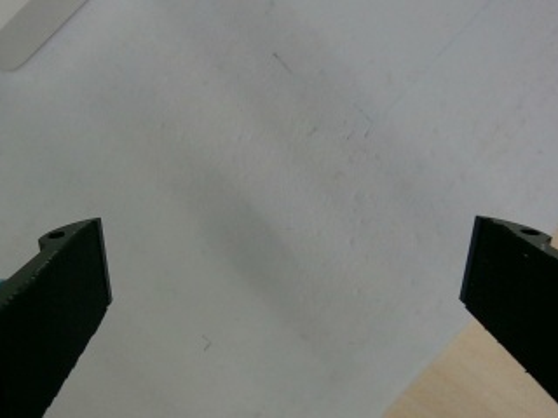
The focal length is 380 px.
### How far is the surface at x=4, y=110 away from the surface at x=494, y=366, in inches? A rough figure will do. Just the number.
12

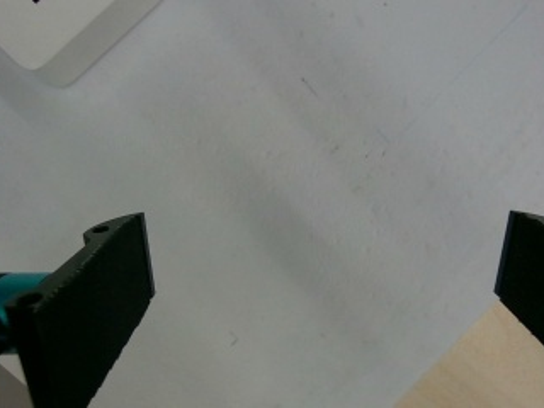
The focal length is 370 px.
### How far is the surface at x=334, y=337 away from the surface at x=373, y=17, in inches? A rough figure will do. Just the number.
8

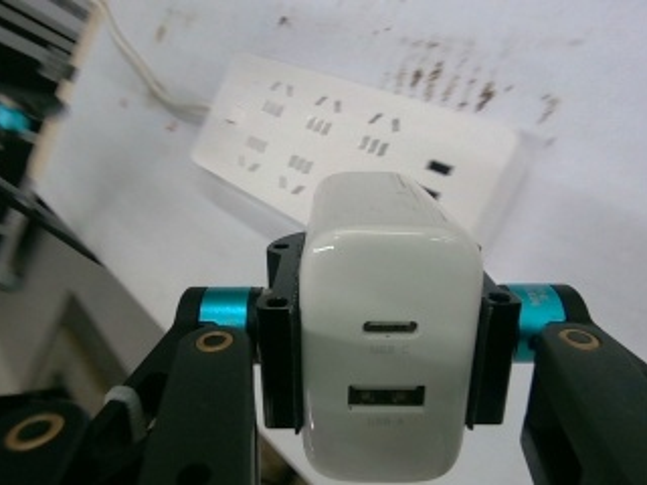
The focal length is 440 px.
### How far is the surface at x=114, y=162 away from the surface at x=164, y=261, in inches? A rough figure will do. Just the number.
6

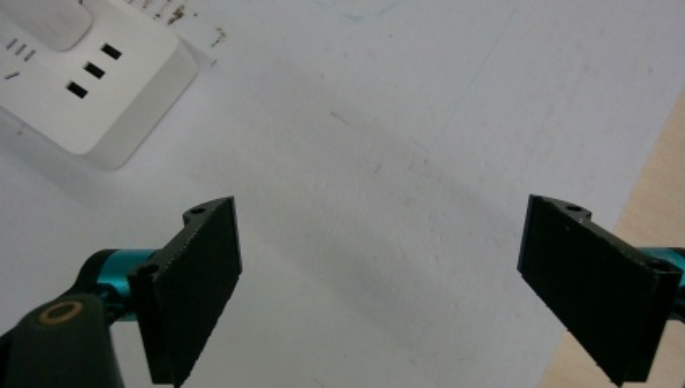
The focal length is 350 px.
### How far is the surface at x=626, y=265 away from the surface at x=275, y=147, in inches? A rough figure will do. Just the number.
7

